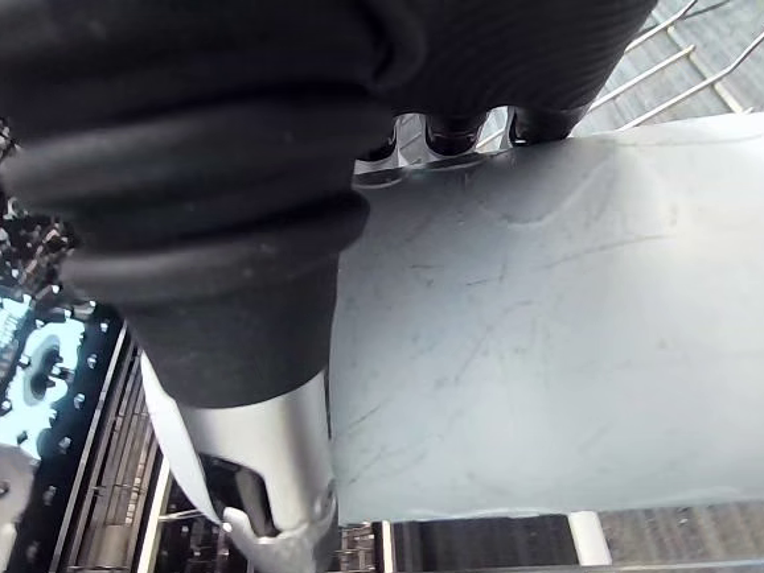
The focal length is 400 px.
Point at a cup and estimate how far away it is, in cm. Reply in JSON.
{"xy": [571, 332], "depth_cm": 8.0}
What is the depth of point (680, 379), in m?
0.079
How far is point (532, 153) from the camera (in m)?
0.091
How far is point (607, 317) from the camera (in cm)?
8.0
